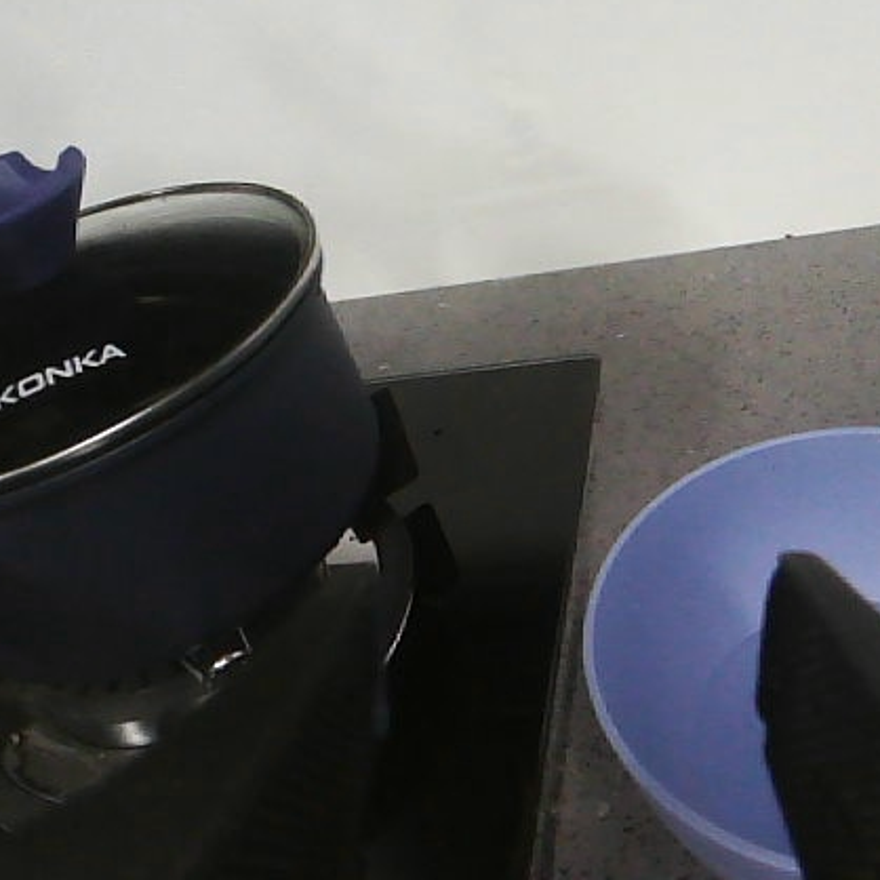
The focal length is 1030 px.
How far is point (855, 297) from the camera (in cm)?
53.4
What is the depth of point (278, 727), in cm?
8.0
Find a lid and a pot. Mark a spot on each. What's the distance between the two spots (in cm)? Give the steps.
Lid: at (17, 384), depth ≈ 30.8 cm
Pot: at (140, 432), depth ≈ 28.0 cm
Gap across the image ≈ 4.9 cm
Depth gap = 30.8 - 28.0 = 2.8 cm
Straight-line distance = sqrt(gap across the image^2 + depth gap^2) = sqrt(4.9^2 + 2.8^2) = 5.6 cm
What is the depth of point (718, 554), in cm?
35.2
